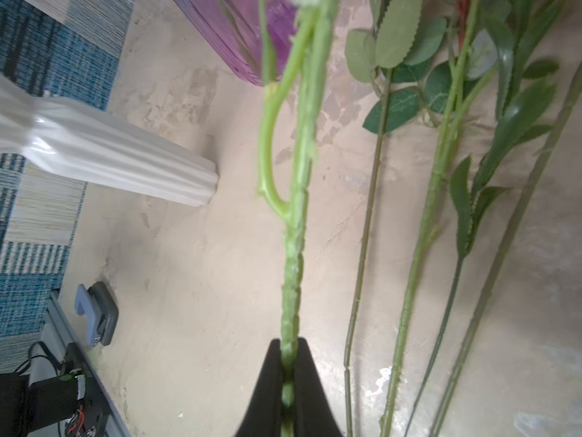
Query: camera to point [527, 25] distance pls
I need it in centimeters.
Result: 13.3 centimeters.
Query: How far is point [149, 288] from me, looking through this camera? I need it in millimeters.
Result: 356 millimeters.
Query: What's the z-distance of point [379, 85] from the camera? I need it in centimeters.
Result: 20.4 centimeters.
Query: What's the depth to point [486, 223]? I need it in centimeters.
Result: 15.4 centimeters.
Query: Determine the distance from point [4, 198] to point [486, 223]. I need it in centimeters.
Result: 83.3 centimeters.
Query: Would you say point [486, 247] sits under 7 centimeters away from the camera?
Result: No.
